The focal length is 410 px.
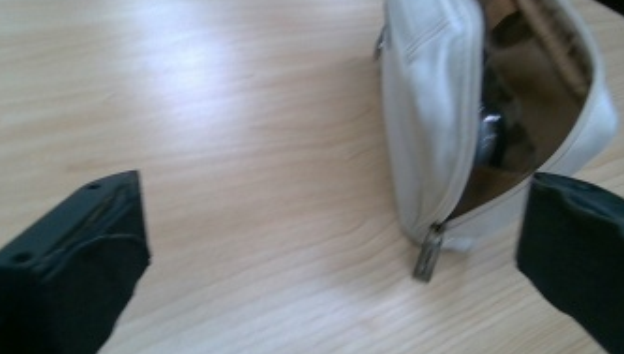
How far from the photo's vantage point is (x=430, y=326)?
0.668 feet

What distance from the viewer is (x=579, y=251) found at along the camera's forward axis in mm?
79

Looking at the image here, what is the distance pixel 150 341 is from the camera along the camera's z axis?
0.573 feet

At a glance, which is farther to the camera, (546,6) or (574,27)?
(546,6)

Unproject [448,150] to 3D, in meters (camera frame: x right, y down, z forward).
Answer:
(0.060, -0.012, 0.183)

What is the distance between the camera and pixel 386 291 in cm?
21.3

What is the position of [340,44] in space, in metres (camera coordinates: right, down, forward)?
(0.025, -0.120, 0.371)

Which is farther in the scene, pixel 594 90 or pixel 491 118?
pixel 491 118

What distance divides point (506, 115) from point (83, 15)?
0.337m

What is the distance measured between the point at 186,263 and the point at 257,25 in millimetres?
249

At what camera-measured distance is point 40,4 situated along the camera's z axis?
0.336 metres

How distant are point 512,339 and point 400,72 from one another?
0.146 m

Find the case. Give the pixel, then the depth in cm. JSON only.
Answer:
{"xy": [456, 98], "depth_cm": 17.7}

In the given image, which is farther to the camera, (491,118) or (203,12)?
(203,12)

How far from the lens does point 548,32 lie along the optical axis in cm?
22.8

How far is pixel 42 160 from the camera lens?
22.8 cm

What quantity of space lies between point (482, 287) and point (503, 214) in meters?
0.044

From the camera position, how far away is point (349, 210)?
244 millimetres
